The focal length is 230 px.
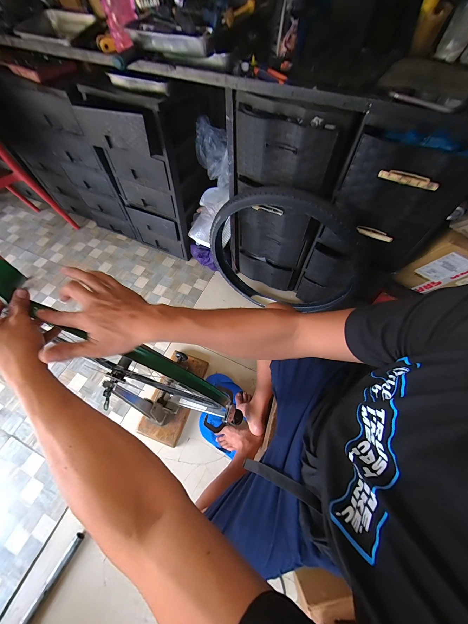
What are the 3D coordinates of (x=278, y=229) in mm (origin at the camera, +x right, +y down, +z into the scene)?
(183, -338, 963)

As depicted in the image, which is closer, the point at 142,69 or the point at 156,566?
the point at 156,566

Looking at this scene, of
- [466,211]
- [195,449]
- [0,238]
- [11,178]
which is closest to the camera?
[466,211]

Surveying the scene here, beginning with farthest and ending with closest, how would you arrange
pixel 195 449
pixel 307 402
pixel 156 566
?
pixel 195 449, pixel 307 402, pixel 156 566

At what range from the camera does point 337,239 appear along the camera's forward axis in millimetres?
814

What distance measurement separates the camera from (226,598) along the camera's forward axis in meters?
0.17

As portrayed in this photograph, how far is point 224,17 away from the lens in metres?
0.56

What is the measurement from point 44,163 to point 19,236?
0.54 meters

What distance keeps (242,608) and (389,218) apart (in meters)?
0.88

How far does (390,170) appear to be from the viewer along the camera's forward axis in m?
0.60

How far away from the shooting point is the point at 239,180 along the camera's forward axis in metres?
0.87

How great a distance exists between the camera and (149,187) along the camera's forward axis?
1.11 m

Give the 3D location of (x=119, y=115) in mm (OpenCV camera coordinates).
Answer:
(-400, -687, 817)

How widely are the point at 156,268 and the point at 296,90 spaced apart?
1100 millimetres

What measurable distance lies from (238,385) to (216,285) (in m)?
0.58

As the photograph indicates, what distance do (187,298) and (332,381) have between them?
3.155 feet

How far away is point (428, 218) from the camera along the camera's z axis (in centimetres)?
68.2

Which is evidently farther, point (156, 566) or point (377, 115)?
point (377, 115)

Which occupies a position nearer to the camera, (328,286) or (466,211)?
(466,211)

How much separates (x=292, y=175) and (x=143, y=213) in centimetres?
82.9

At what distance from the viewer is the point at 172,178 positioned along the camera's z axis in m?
1.03

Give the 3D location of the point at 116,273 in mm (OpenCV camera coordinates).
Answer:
(-722, -233, 1435)

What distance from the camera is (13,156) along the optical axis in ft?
4.61
